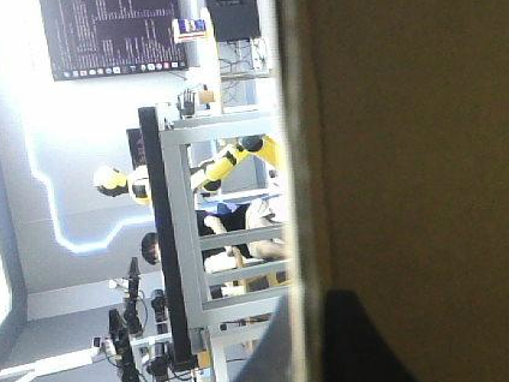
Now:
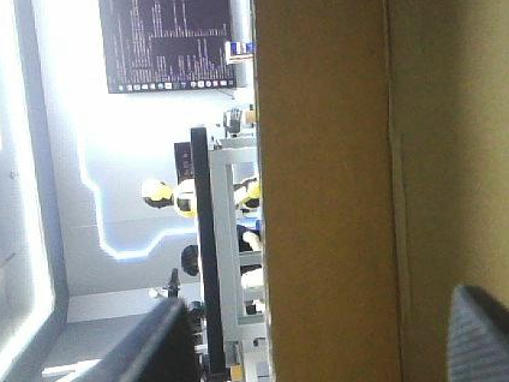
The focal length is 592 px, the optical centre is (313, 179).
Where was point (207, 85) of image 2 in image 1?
[157, 68]
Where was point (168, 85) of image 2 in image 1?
[117, 70]
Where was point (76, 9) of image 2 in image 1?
out of view
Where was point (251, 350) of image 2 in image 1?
[218, 334]
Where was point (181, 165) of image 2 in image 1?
[136, 151]
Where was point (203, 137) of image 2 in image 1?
[152, 117]
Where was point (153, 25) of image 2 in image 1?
[96, 8]
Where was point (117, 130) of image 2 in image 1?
[65, 119]
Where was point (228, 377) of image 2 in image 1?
[196, 364]
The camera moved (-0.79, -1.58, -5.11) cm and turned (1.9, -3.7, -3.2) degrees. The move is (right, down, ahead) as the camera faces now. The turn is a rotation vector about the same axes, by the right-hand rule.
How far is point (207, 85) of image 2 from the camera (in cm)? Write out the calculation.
In image 1: (157, 68)
Lens distortion: small
Corrected for the turn = (157, 68) rotated by (-1.9, 3.7, 3.2) degrees = (204, 82)
Parallax in x = 204 - 207 = -3 px, too small to triangulate
Depth by eye ≈ 484.9 cm
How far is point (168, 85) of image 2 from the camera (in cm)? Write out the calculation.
In image 1: (117, 70)
Lens distortion: small
Corrected for the turn = (117, 70) rotated by (-1.9, 3.7, 3.2) degrees = (165, 83)
Parallax in x = 165 - 168 = -3 px, too small to triangulate
Depth by eye ≈ 479.2 cm
